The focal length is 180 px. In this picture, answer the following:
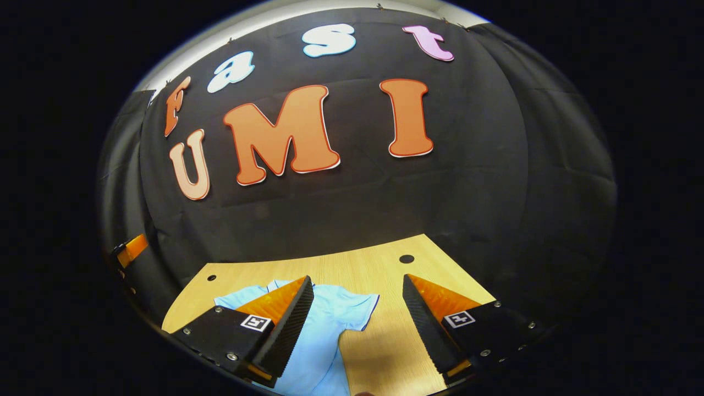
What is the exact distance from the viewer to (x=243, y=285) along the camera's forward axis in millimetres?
490

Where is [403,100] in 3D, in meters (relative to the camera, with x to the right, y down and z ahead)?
(0.164, -0.376, 0.471)

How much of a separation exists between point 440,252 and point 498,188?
1.227ft

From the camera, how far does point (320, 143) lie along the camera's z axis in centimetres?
49.8

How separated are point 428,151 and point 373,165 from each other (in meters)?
0.200

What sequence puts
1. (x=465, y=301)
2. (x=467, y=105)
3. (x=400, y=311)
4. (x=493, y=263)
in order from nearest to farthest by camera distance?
(x=465, y=301) → (x=400, y=311) → (x=467, y=105) → (x=493, y=263)

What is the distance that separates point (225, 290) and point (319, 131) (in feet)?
2.365

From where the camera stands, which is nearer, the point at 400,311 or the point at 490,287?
the point at 400,311

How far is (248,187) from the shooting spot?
0.521m

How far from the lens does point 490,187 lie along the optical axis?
1.788ft

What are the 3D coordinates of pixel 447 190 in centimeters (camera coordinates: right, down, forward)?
(35.7, -5.4, 59.7)

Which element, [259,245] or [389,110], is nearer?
[389,110]

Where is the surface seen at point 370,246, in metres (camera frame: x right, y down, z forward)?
(0.066, 0.191, 0.660)

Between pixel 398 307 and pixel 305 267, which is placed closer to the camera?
pixel 398 307

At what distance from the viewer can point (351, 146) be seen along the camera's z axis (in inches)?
20.20

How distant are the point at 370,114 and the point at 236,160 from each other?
18.39 inches

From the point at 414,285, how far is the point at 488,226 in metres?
0.682

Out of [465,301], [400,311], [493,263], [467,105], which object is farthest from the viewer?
[493,263]

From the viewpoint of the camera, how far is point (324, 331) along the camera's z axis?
299 mm

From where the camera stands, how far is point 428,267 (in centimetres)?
47.4

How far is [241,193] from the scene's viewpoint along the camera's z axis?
1.721ft

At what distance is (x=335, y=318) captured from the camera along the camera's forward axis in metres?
0.343

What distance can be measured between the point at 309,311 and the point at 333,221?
0.348 meters
